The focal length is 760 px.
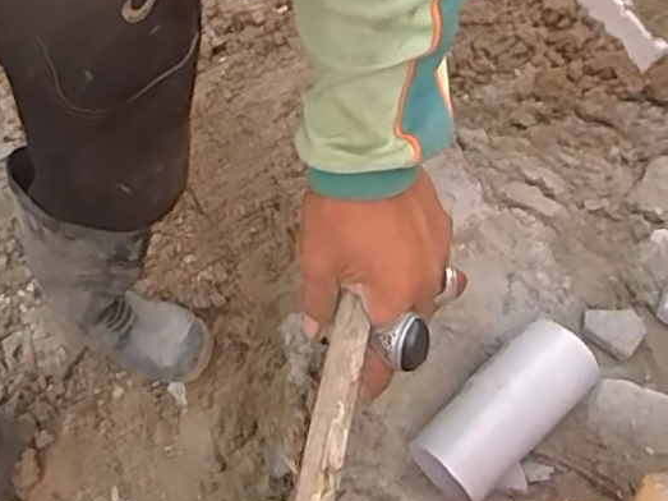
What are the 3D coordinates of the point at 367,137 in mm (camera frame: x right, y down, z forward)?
(18, -62, 417)

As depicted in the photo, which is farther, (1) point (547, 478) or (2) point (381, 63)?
(1) point (547, 478)

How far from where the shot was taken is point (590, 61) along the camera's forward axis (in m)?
1.22

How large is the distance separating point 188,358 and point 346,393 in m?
0.60

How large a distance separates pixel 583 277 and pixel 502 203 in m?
0.13

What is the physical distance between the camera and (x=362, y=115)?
409 millimetres

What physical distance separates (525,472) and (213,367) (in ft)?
1.42

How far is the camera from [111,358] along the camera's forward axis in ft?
3.50

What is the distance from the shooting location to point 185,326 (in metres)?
1.06

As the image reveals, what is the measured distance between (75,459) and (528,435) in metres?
0.60

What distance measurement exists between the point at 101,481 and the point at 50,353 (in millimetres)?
204

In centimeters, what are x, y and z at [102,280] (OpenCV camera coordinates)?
(-28.6, 3.7, 93.3)

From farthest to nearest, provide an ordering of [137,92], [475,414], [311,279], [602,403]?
[602,403]
[475,414]
[137,92]
[311,279]

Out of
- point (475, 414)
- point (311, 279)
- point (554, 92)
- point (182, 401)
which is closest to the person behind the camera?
point (311, 279)

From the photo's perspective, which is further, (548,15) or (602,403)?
(548,15)

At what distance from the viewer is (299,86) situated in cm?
107.0

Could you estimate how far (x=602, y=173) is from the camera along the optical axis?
1.01 metres

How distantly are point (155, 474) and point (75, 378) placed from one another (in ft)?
0.62

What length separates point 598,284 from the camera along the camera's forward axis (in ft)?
3.05

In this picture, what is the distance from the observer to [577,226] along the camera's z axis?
0.95 metres

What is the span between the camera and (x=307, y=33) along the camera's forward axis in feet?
1.30

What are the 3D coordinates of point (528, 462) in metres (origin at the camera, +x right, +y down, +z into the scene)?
(0.207, 0.226, 0.820)
